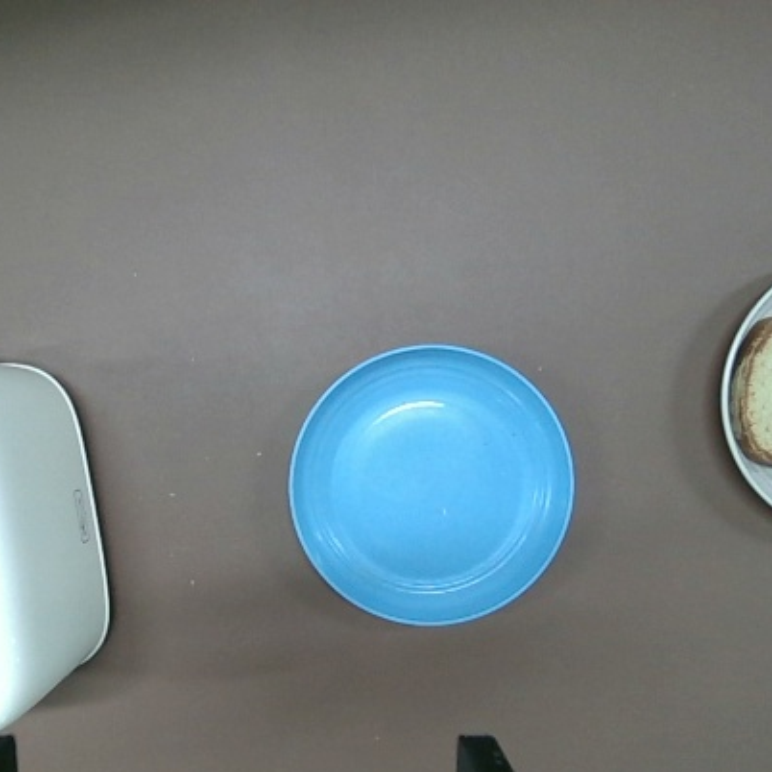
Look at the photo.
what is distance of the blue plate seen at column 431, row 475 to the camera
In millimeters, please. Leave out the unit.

536

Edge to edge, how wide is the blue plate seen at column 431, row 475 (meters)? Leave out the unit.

0.196

